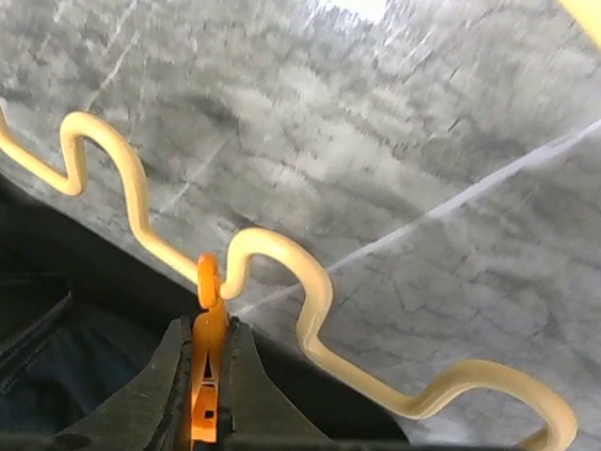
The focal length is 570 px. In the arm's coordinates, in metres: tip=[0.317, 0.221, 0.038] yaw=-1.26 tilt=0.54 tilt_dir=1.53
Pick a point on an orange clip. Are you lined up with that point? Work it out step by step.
Orange clip: pixel (210, 329)
Spot straight below the gripper: (249, 286)
Gap right in the picture ≈ 0.006 m, after correcting for the viewing angle (in raw pixels, the point is left of the landing spot)
Gap up in the picture ≈ 0.014 m, after correcting for the viewing angle (in raw pixels, the point is below the landing spot)
Picture right, in the arm's axes = (cos(yaw), sin(yaw)) = (cos(-1.26), sin(-1.26)) = (0.306, -0.952)
Picture up, in the arm's axes = (-sin(yaw), cos(yaw)) = (0.952, 0.306)
Move = gap right × picture right + gap up × picture up = 0.006 × (0.306, -0.952) + 0.014 × (0.952, 0.306) = (0.015, -0.001) m
Goal = tip + move = (0.317, 0.221) + (0.015, -0.001) = (0.332, 0.220) m
Length of the move = √(0.015² + (-0.001)²) = 0.015 m
Lined up (within 0.02 m)? 0.015 < 0.02, so yes
